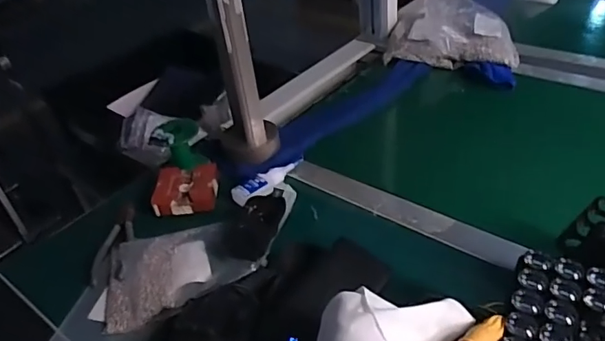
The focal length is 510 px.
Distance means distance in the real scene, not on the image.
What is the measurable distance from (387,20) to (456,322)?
30.03 inches

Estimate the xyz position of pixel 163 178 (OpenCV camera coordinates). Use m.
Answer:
(-0.190, 0.011, 0.694)

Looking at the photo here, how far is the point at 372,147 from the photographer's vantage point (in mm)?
1153

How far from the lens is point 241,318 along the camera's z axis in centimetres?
49.2

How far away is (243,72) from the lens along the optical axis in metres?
0.683

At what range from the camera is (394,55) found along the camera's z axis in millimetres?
949

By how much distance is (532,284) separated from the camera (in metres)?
0.398

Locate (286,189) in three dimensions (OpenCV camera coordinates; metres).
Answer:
(-0.021, 0.025, 0.689)

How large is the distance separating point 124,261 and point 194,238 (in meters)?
0.085

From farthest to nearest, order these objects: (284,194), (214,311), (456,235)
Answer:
(284,194)
(456,235)
(214,311)

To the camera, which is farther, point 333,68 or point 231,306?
point 333,68

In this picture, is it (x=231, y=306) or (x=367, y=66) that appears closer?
(x=231, y=306)

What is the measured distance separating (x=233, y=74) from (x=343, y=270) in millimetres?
298

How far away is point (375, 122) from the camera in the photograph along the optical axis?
1135mm

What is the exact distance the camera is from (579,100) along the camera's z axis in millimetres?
838

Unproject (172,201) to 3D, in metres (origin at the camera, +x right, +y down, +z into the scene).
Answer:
(-0.170, 0.041, 0.665)

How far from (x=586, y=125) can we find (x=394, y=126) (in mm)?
412

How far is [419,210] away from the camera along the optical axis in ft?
2.088

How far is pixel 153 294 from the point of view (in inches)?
22.16

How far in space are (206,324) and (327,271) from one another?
14.2 cm

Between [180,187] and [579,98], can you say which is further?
[579,98]

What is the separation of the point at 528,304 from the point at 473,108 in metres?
0.641

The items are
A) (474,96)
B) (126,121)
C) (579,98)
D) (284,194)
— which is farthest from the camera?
(126,121)
